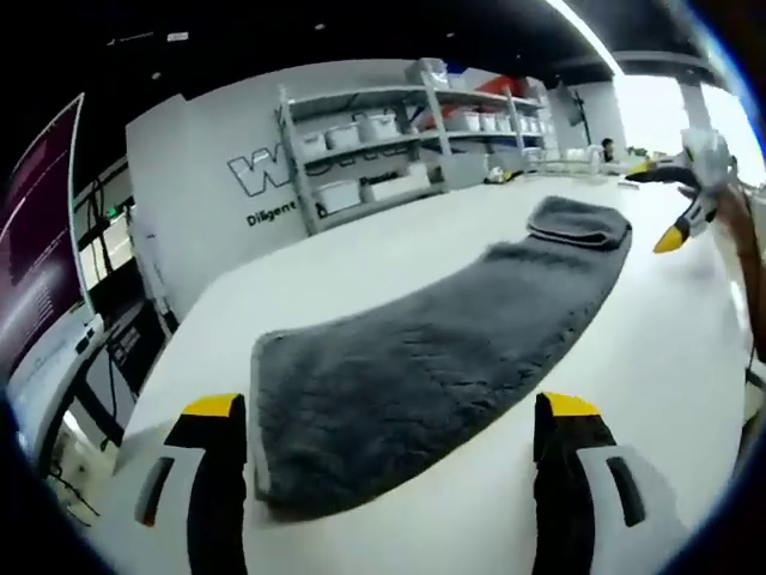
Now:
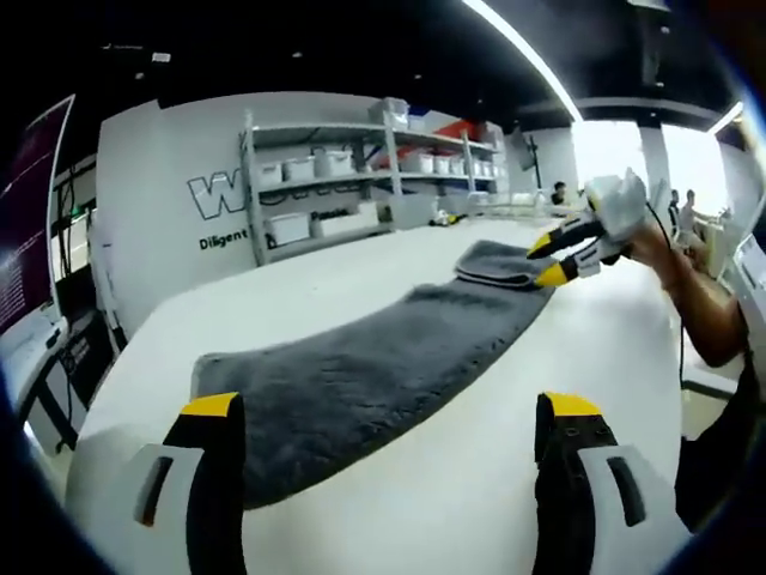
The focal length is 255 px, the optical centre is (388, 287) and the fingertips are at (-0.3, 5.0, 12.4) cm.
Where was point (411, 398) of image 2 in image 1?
[512, 372]
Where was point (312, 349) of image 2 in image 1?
[390, 318]
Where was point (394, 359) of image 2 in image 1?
[484, 327]
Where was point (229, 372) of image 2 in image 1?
[296, 352]
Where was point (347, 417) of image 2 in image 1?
[444, 398]
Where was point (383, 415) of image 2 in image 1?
[485, 393]
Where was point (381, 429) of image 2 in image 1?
[483, 410]
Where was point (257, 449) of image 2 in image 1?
[334, 443]
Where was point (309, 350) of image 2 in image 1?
[386, 320]
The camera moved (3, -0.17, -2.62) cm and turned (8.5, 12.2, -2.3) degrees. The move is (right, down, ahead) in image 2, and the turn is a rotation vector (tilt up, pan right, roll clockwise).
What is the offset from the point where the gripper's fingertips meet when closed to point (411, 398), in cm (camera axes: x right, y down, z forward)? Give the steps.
Same point in image 1: (512, 372)
Lens distortion: too large to triangulate
Depth ≈ 17.9 cm
Right of the camera ≈ 1.7 cm
Down from the camera ≈ 8.4 cm
From the fingertips = (right, down, depth) - fingertips = (1.7, 8.4, 17.9) - (-0.3, 5.0, 12.4) = (2.0, 3.4, 5.5) cm
Between the fingers? no
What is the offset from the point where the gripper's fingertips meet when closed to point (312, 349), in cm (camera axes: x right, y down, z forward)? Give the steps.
Same point in image 1: (390, 318)
Lens distortion: too large to triangulate
Depth ≈ 27.2 cm
Right of the camera ≈ -8.5 cm
Down from the camera ≈ 6.9 cm
From the fingertips = (right, down, depth) - fingertips = (-8.5, 6.9, 27.2) - (-0.3, 5.0, 12.4) = (-8.2, 1.9, 14.8) cm
Between the fingers? no
